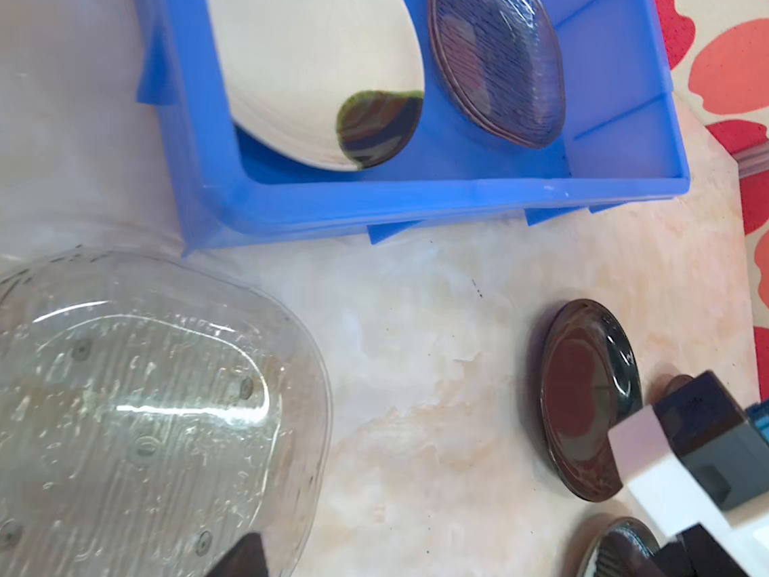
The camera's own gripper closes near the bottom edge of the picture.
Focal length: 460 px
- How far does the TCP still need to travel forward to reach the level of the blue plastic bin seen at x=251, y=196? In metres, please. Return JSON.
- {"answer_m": 0.072}
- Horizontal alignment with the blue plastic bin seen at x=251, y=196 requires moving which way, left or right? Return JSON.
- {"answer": "left"}
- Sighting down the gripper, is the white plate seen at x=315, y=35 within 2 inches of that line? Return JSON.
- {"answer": false}
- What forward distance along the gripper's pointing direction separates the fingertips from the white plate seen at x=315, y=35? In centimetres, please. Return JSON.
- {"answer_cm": 23.2}
